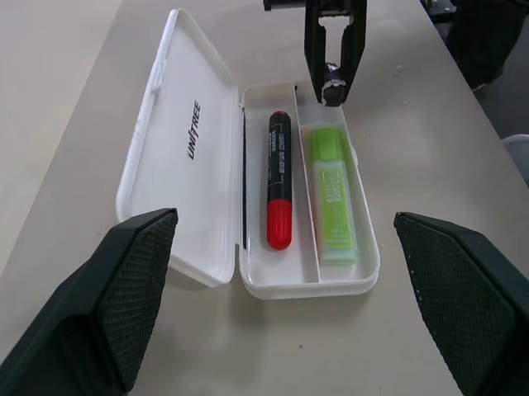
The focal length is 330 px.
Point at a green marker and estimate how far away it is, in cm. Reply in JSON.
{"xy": [335, 222], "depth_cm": 21.4}
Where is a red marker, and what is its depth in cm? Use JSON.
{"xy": [279, 165], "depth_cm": 24.1}
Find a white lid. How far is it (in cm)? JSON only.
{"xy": [178, 168], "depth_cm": 18.8}
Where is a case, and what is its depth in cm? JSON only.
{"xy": [197, 157], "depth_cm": 21.2}
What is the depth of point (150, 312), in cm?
7.8
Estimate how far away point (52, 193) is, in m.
0.290
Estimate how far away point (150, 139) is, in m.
0.168
